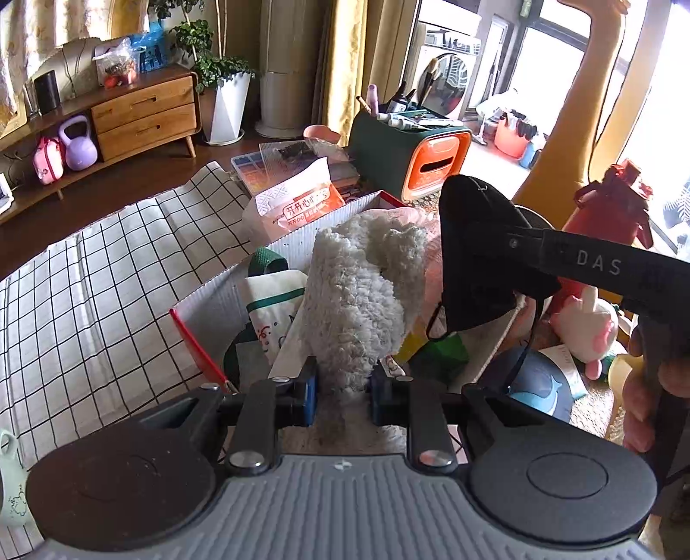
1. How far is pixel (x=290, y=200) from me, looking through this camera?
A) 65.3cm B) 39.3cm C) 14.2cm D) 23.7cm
B)
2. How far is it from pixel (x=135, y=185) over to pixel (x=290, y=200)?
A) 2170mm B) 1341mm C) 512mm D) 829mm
B)
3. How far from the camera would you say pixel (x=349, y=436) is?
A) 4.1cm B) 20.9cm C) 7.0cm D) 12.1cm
D)
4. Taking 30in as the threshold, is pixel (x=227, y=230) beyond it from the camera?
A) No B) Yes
A)
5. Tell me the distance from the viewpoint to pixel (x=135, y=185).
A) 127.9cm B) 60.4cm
A)
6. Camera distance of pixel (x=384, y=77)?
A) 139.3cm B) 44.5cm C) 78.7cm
A)
